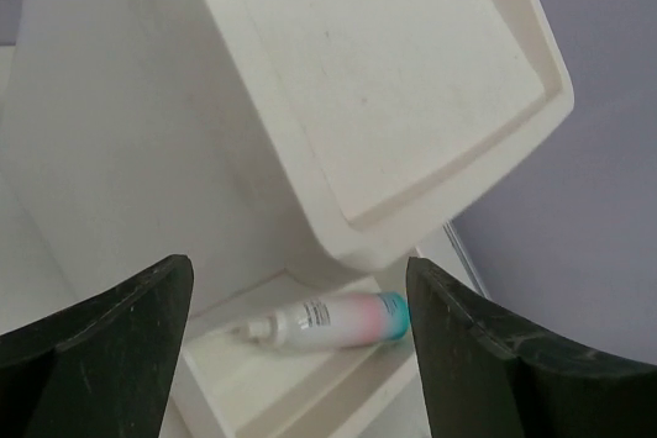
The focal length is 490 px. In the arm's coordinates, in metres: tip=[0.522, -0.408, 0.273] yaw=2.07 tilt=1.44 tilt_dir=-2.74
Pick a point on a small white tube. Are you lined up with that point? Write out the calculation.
Small white tube: pixel (352, 318)
Going straight down, the gripper lands at: (293, 269)
Offset right in the image: about 0.176 m
Offset up in the image: about 0.064 m (as if seen from straight overhead; perspective puts the point's pixel below the landing spot)
Image right, in the arm's axes = (cos(yaw), sin(yaw)) = (cos(2.07), sin(2.07)) = (-0.479, 0.878)
Image up, in the arm's axes = (-sin(yaw), cos(yaw)) = (-0.878, -0.479)
Move = offset right * image right + offset up * image up = 0.176 * (-0.479, 0.878) + 0.064 * (-0.878, -0.479) = (-0.140, 0.124) m
Target = tip + move = (0.522, -0.408) + (-0.140, 0.124) = (0.382, -0.284) m
Length of the move = sqrt((-0.140)^2 + 0.124^2) = 0.187 m
Lined up (within 0.02 m)? 0.187 >= 0.02, so no
